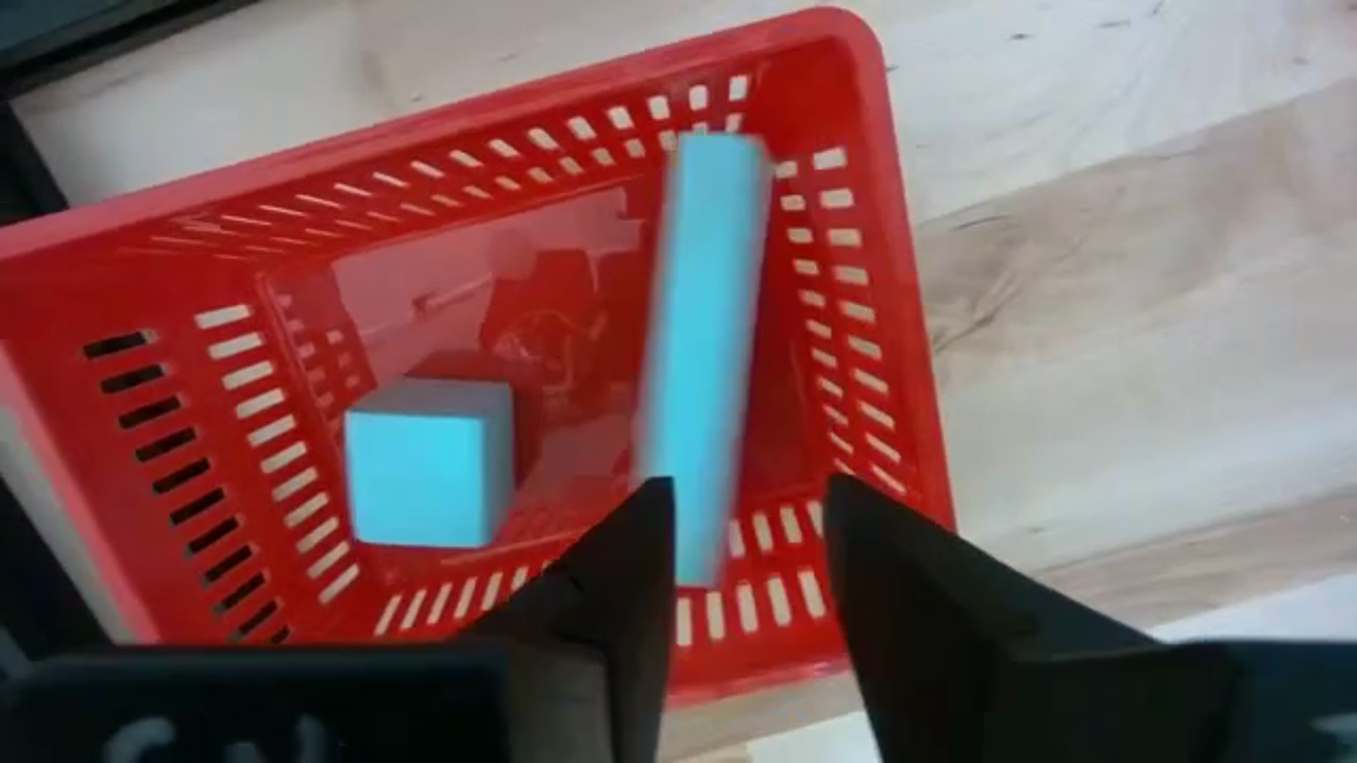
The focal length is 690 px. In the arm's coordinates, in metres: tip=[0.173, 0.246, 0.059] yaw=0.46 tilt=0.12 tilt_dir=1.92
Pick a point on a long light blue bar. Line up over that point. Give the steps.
Long light blue bar: at (711, 318)
Going straight down, the gripper lands at: (734, 449)
Gap right in the picture ≈ -0.005 m
Gap up in the picture ≈ 0.027 m
Picture right, in the arm's axes = (cos(yaw), sin(yaw)) = (cos(0.46), sin(0.46)) = (0.896, 0.444)
Picture up, in the arm's axes = (-sin(yaw), cos(yaw)) = (-0.444, 0.896)
Move = gap right * picture right + gap up * picture up = -0.005 * (0.896, 0.444) + 0.027 * (-0.444, 0.896) = (-0.016, 0.022) m
New position = tip + move = (0.173, 0.246) + (-0.016, 0.022) = (0.157, 0.268) m
Length of the move = sqrt((-0.016)^2 + 0.022^2) = 0.027 m
Lined up already (within 0.02 m)? 0.027 >= 0.02, so no
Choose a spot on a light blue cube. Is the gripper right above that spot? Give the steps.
Light blue cube: at (429, 460)
Going straight down, the gripper lands at: (734, 449)
Gap right in the picture ≈ -0.064 m
Gap up in the picture ≈ -0.004 m
Picture right, in the arm's axes = (cos(yaw), sin(yaw)) = (cos(0.46), sin(0.46)) = (0.896, 0.444)
Picture up, in the arm's axes = (-sin(yaw), cos(yaw)) = (-0.444, 0.896)
Move = gap right * picture right + gap up * picture up = -0.064 * (0.896, 0.444) + (-0.004) * (-0.444, 0.896) = (-0.056, -0.032) m
New position = tip + move = (0.173, 0.246) + (-0.056, -0.032) = (0.117, 0.214) m
Length of the move = sqrt((-0.056)^2 + (-0.032)^2) = 0.064 m
Lined up (within 0.02 m)? 0.064 >= 0.02, so no
